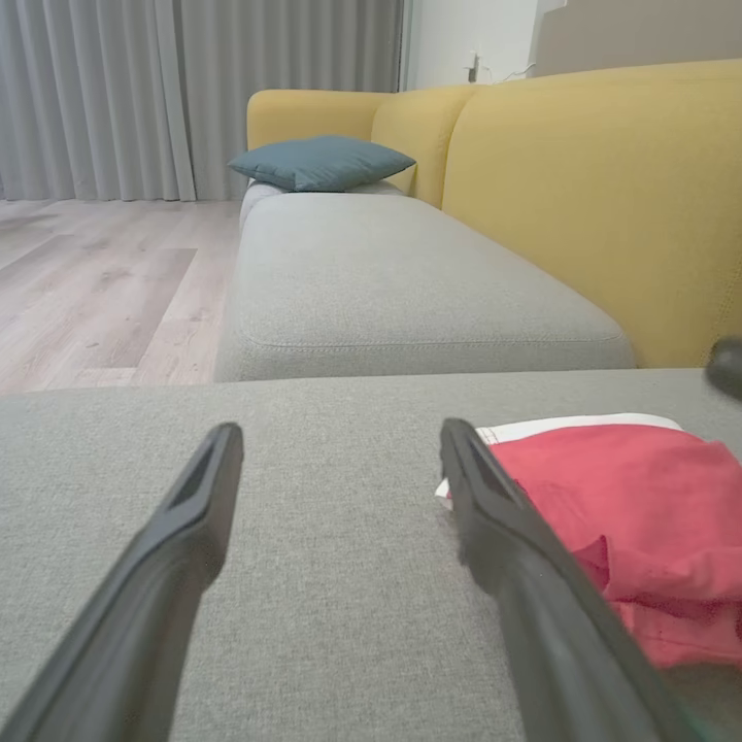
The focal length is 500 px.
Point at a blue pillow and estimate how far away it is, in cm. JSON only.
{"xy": [326, 163], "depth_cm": 160.5}
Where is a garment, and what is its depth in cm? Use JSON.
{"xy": [734, 573], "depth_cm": 16.8}
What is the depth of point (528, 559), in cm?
6.9
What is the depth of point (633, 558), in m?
0.170
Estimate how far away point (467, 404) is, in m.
0.405
